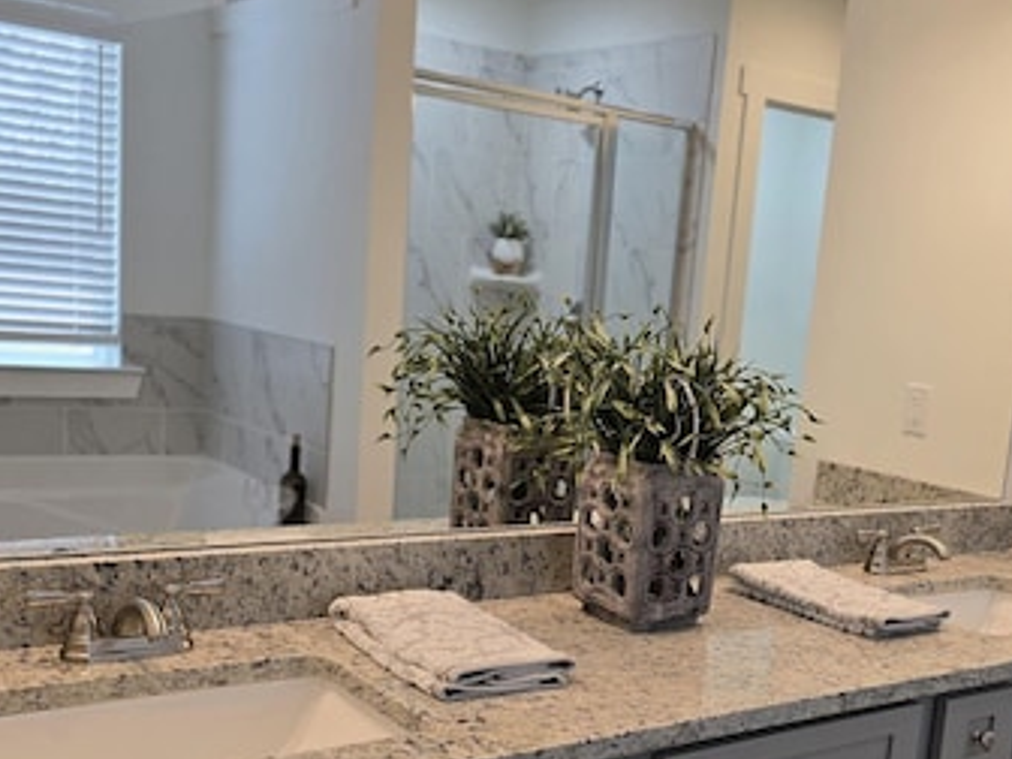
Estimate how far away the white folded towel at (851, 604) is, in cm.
207.6
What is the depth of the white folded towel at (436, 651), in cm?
162.6
